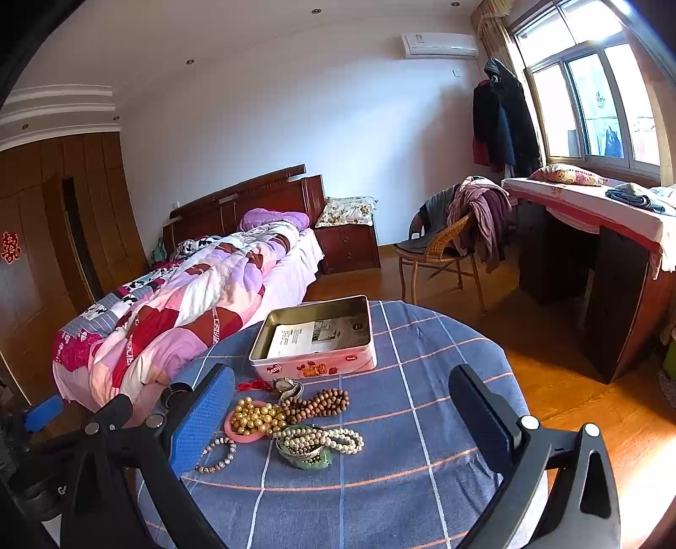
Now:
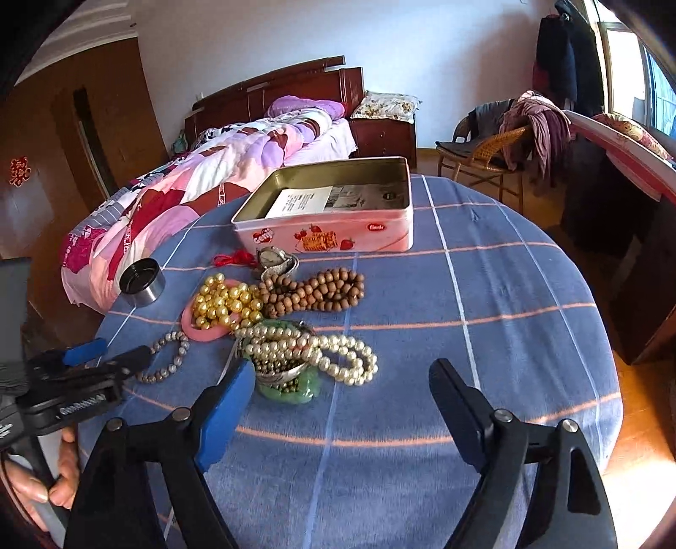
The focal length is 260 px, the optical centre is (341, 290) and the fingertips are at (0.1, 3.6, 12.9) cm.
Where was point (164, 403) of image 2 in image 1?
[226, 484]
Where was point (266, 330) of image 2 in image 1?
[294, 431]
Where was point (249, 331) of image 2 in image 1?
[283, 433]
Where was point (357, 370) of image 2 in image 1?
[352, 445]
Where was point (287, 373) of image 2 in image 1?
[312, 453]
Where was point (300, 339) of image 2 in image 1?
[317, 433]
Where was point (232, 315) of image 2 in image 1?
[265, 424]
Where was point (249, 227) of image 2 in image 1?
[263, 363]
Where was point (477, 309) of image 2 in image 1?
[421, 399]
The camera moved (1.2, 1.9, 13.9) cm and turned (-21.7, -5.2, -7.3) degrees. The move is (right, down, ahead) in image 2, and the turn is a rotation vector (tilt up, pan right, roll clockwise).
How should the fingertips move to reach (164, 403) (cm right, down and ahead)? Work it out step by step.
Match in image 1: (226, 484)
Lens distortion: significant, but it mostly cancels in the depth
With the camera's turn undone = (226, 484) rotated by (21.7, 5.2, 7.3) degrees = (256, 345)
Disparity in x = 256 − 164 = 92 px
Pixels from centre = 256 − 341 = -85 px
Depth = (focal length × move right − pixels from centre × move ahead) ÷ disparity = (260 × 1.2 − (-85) × 13.9) ÷ 92 = (312 − (-1181.5)) ÷ 92 = 1493.5 ÷ 92 = 16.2 cm
Right of the camera ≈ -14.5 cm
Down from the camera ≈ 9.2 cm
Offset = (right, down, depth) − fingertips = (-14.5, 9.2, 16.2) − (0.1, 3.6, 12.9) = (-14.6, 5.6, 3.3) cm
Between the fingers? no
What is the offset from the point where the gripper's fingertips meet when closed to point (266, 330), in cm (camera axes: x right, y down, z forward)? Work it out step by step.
Match in image 1: (294, 431)
Lens distortion: too large to triangulate
Depth by eye ≈ 18.0 cm
Right of the camera ≈ -5.4 cm
Down from the camera ≈ 2.9 cm
Offset = (right, down, depth) − fingertips = (-5.4, 2.9, 18.0) − (0.1, 3.6, 12.9) = (-5.5, -0.7, 5.1) cm
Between the fingers? no
